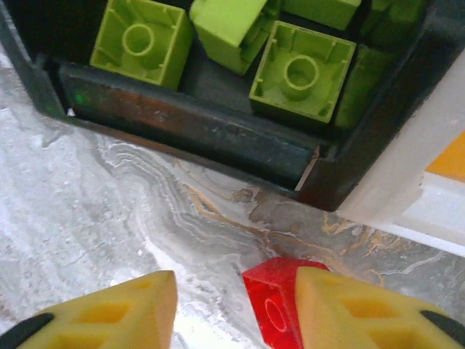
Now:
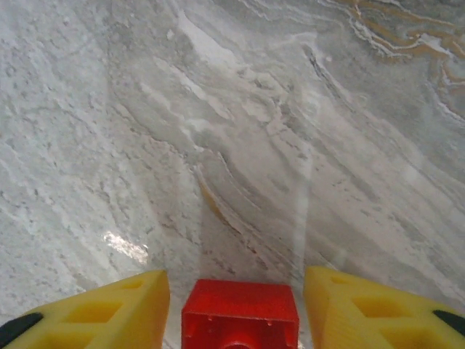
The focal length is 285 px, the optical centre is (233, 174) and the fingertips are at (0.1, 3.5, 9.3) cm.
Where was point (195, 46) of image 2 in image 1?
[157, 260]
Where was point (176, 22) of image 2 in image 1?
[144, 244]
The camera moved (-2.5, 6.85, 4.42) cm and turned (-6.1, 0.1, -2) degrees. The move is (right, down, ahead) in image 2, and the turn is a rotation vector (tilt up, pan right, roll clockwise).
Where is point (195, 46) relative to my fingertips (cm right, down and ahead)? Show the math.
In image 1: (157, 260)
Lens distortion: small
Without the rotation = (157, 260) rotated by (6.1, -0.1, 2) degrees = (156, 225)
Shift in y = 225 - 46 = 179 px
Pixels from centre = 225 - 174 = 51 px
Depth = (focal length × move down - pixels from centre × move ahead) / shift = (285 × 6.85 - 51 × 4.42) / 179 = (1952.25 - 225.42) / 179 = 1726.83 / 179 = 9.6 cm
Right of the camera = (x - centre x) × depth / focal length = (195 - 233) × 9.6 / 285 = -1.3 cm
Down from the camera = (y - centre y) × depth / focal length = (46 - 174) × 9.6 / 285 = -4.3 cm
Offset = (right, down, depth) - fingertips = (-1.3, -4.3, 9.6) - (0.1, 3.5, 9.3) = (-1.4, -7.8, 0.3) cm
Between the fingers? no
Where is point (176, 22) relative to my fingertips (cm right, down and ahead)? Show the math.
In image 1: (144, 244)
Lens distortion: small
Without the rotation = (144, 244) rotated by (6.1, -0.1, 2) degrees = (143, 209)
Shift in y = 209 - 22 = 187 px
Pixels from centre = 209 - 174 = 35 px
Depth = (focal length × move down - pixels from centre × move ahead) / shift = (285 × 6.85 - 35 × 4.42) / 187 = (1952.25 - 154.7) / 187 = 1797.55 / 187 = 9.6 cm
Right of the camera = (x - centre x) × depth / focal length = (176 - 233) × 9.6 / 285 = -1.9 cm
Down from the camera = (y - centre y) × depth / focal length = (22 - 174) × 9.6 / 285 = -5.1 cm
Offset = (right, down, depth) - fingertips = (-1.9, -5.1, 9.6) - (0.1, 3.5, 9.3) = (-2.0, -8.6, 0.3) cm
Between the fingers? no
